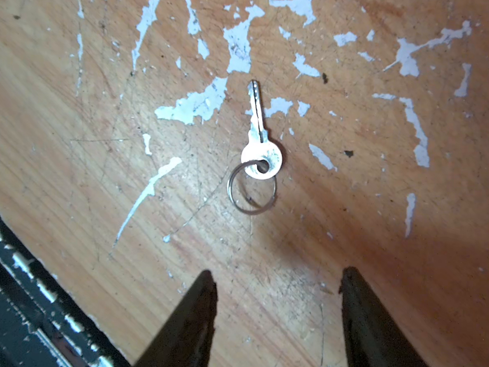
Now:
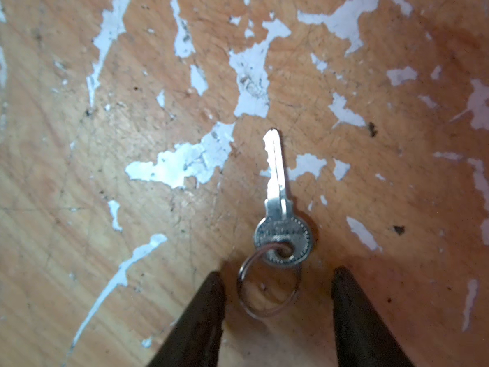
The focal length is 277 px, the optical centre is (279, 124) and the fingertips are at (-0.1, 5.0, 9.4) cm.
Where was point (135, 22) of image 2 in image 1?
[162, 13]
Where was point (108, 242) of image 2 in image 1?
[142, 163]
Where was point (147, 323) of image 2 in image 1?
[167, 224]
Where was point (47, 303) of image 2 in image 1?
[101, 207]
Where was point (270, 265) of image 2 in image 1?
[252, 178]
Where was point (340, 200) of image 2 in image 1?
[303, 131]
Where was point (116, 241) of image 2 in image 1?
[147, 163]
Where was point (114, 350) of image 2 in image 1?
[144, 243]
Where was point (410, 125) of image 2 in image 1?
[353, 74]
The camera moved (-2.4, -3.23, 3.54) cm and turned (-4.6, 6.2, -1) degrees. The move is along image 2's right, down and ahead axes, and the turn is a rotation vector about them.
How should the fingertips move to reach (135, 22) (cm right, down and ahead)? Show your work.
Match in image 1: (162, 13)
Lens distortion: small, but non-square pixels can throw off triangulation
Estimated depth ~ 9.1 cm
Right of the camera ~ -4.7 cm
Down from the camera ~ -3.1 cm
Offset = (right, down, depth) - fingertips = (-4.7, -3.1, 9.1) - (-0.1, 5.0, 9.4) = (-4.6, -8.1, -0.3) cm
Would closing now pinch that exact spot? no
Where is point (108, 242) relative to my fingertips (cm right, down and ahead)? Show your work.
Match in image 1: (142, 163)
Lens distortion: small
With the camera's turn undone = (142, 163) rotated by (4.6, -6.2, 1) degrees = (103, 139)
Parallax in y = 139 - 242 = -103 px
Pixels from centre = 139 - 124 = 15 px
Depth = (focal length * move down - pixels from centre * move ahead) / parallax = (277 * (-3.23) - 15 * 3.54) / (-103) = (-894.71 - 53.1) / (-103) = -947.81 / (-103) = 9.2 cm
Right of the camera ~ -5.7 cm
Down from the camera ~ 3.7 cm
Offset = (right, down, depth) - fingertips = (-5.7, 3.7, 9.2) - (-0.1, 5.0, 9.4) = (-5.6, -1.3, -0.2) cm
Would closing now pinch that exact spot? no
